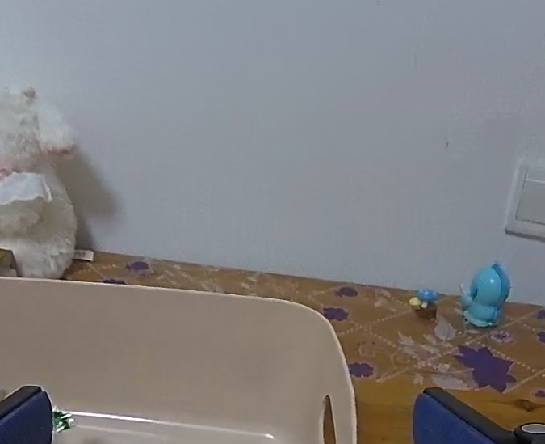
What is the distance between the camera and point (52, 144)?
0.588 m

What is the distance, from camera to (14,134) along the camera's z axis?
576 millimetres

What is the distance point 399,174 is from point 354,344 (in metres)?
0.198

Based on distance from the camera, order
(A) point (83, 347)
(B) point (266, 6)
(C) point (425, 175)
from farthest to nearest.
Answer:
(C) point (425, 175) → (B) point (266, 6) → (A) point (83, 347)

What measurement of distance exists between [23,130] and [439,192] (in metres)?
0.453

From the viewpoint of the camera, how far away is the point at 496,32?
59.3 centimetres

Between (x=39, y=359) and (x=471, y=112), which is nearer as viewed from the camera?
(x=39, y=359)

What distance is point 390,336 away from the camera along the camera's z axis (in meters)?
0.597

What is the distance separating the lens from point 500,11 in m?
0.584

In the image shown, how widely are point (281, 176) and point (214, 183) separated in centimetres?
7.6

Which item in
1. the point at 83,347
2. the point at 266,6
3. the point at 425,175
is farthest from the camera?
the point at 425,175

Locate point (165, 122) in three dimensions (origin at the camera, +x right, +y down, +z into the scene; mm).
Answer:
(-118, -111, 660)

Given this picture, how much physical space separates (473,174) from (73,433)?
1.601ft

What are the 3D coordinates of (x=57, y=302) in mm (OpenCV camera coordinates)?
(-152, 56, 407)

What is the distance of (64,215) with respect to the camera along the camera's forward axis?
2.106 feet

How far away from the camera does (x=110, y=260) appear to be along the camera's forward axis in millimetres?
699

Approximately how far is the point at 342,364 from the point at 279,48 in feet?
1.265

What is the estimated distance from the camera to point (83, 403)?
17.11 inches

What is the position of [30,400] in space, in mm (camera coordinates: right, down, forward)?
(-49, 36, 113)

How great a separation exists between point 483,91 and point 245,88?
0.257m

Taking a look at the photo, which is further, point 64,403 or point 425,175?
point 425,175

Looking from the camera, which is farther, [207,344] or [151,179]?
[151,179]

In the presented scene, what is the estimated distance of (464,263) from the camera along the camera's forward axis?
686mm
